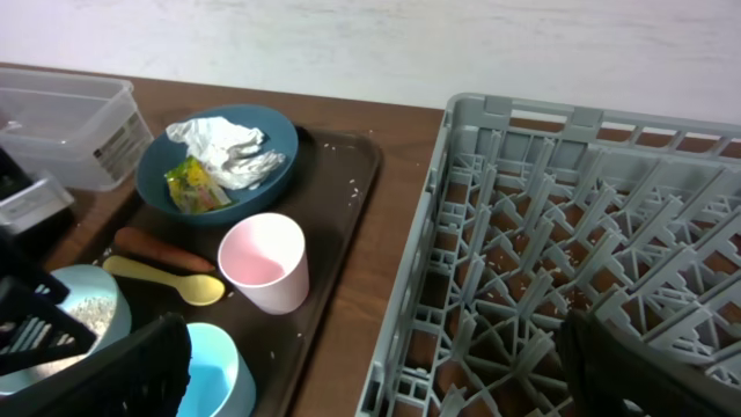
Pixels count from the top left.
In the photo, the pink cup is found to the left of the gripper.
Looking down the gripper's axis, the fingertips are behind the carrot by 28.8cm.
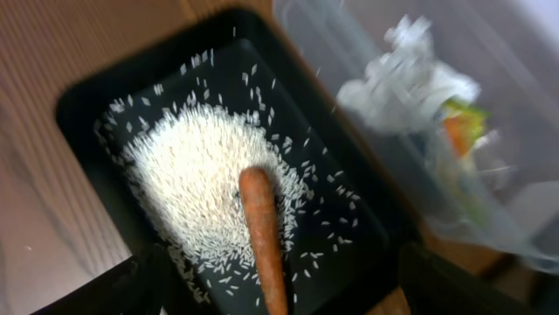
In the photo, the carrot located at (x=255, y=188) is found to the left of the gripper.
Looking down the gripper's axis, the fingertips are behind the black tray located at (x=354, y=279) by 10.4cm.
